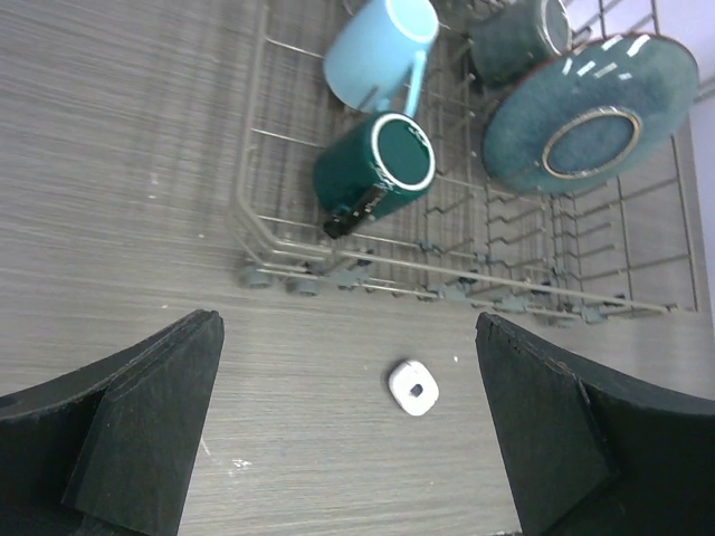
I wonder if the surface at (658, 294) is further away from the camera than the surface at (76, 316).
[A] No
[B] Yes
B
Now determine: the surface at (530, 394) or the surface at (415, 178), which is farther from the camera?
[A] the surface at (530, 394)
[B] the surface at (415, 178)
B
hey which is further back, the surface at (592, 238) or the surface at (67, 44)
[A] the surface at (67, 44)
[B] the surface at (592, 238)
B
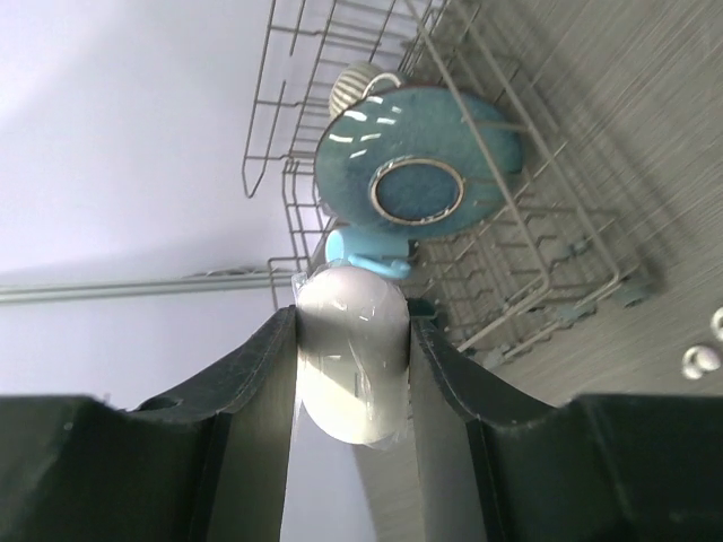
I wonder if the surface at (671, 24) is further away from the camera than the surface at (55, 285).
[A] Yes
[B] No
B
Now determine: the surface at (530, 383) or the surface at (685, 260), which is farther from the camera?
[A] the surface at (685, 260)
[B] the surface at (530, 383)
B
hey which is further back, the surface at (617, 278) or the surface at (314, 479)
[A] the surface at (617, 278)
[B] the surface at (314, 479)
B
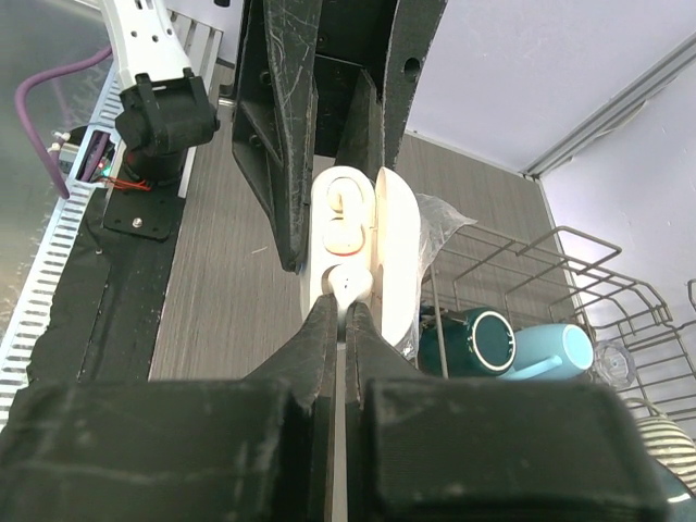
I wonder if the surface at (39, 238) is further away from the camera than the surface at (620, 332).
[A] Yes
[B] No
B
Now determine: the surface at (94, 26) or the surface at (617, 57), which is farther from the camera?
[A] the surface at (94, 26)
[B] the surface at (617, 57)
B
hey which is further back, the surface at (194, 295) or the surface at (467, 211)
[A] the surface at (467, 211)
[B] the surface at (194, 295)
A
